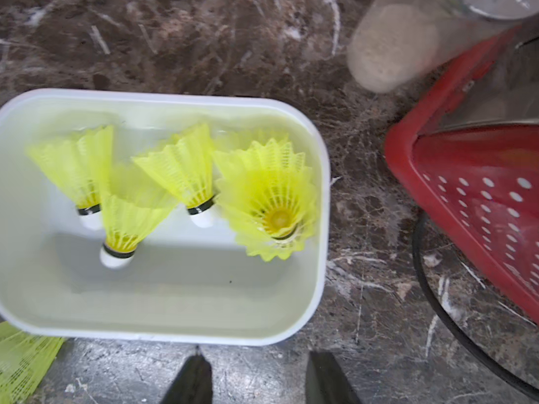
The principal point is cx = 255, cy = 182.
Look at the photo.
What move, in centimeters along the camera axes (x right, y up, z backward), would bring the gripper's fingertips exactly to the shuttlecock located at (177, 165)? [-6.1, 6.1, -15.0]
